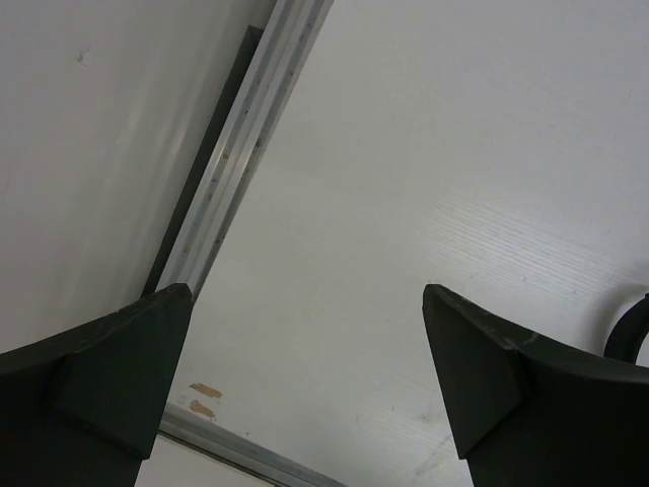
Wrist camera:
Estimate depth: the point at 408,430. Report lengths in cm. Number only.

37.6

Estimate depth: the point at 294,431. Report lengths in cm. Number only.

37.9

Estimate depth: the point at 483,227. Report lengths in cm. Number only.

38.2

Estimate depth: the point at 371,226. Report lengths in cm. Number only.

38.5

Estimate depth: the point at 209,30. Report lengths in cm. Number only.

38.0

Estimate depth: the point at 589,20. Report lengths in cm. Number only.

38.8

